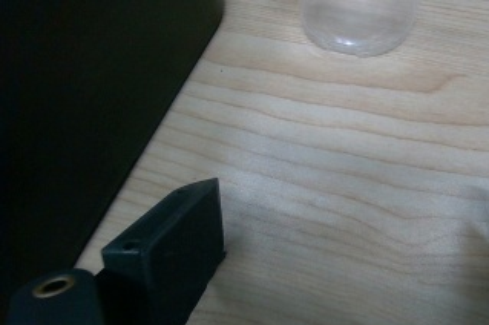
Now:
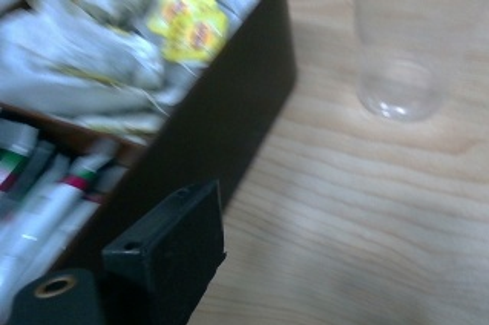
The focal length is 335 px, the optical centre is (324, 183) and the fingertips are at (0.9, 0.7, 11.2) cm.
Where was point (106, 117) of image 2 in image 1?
out of view
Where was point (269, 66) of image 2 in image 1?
out of view
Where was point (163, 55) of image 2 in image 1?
out of view
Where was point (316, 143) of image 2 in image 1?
[250, 89]
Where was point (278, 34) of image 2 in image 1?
out of view
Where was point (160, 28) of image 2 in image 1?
out of view
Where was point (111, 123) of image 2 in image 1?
out of view
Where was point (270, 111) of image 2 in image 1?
[192, 55]
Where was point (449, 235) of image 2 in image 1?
[427, 193]
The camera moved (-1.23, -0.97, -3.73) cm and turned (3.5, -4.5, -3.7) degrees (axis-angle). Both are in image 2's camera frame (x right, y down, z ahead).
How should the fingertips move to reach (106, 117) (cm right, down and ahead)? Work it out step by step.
In image 1: out of view, so can't triangulate
Depth ≈ 12.5 cm
Right of the camera = (x − centre x) × depth / focal length = (106 − 324) × 12.5 / 335 = -8.1 cm
Down from the camera = (y − centre y) × depth / focal length = (117 − 183) × 12.5 / 335 = -2.5 cm
Offset = (right, down, depth) − fingertips = (-8.1, -2.5, 12.5) − (0.9, 0.7, 11.2) = (-9.0, -3.2, 1.3) cm
Between the fingers? no
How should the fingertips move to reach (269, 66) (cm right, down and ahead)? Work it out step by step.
In image 1: out of view, so can't triangulate
Depth ≈ 15.5 cm
Right of the camera = (x − centre x) × depth / focal length = (269 − 324) × 15.5 / 335 = -2.5 cm
Down from the camera = (y − centre y) × depth / focal length = (66 − 183) × 15.5 / 335 = -5.4 cm
Offset = (right, down, depth) − fingertips = (-2.5, -5.4, 15.5) − (0.9, 0.7, 11.2) = (-3.4, -6.1, 4.3) cm
Between the fingers? no
